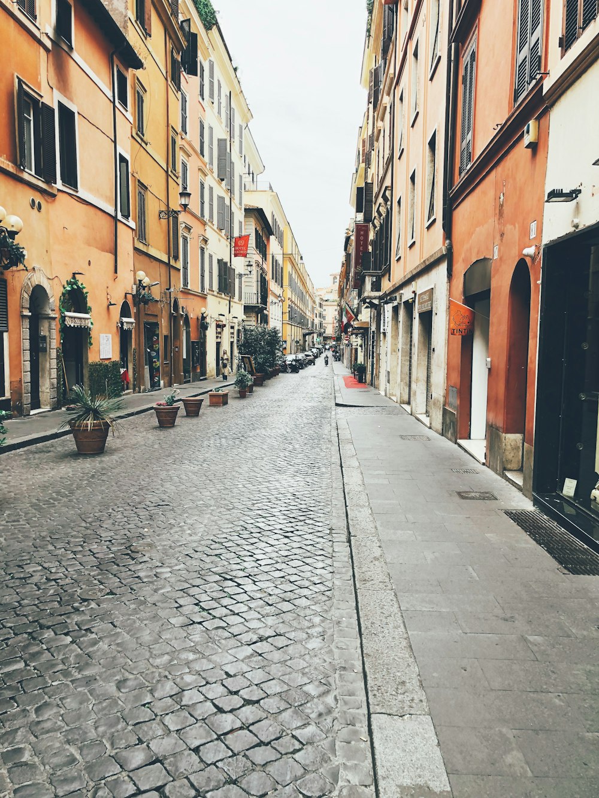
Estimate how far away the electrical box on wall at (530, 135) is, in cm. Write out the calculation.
Endpoints: (531, 119), (530, 148)
Actual span ≈ 31.8 cm
Span in pixels = √((531 − 530)² + (148 − 119)²) = 29 px
Focal length ≈ 600 px
Distance = focal length × actual span ÷ span in pixels = 600 × 31.8 ÷ 29 = 657.9 cm
